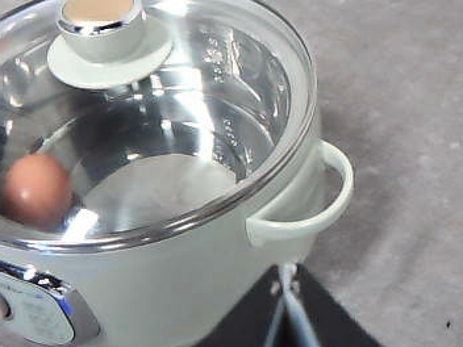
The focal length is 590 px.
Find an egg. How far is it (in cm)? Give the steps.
Position in the image: (37, 183)
Endpoints: (4, 179), (71, 201)
Size in pixels = sqrt((71 - 4)^2 + (201 - 179)^2) = 71 px
True size: about 4.3 cm
Distance from the camera = focal length * true size / size in pixels = 590 * 4.3 / 71 = 35.7 cm
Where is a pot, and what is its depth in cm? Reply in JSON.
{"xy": [163, 93], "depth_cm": 45.1}
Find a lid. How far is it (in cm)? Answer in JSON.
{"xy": [113, 113], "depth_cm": 45.1}
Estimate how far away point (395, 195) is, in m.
0.471
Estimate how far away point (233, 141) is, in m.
0.469
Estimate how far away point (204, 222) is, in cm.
29.7
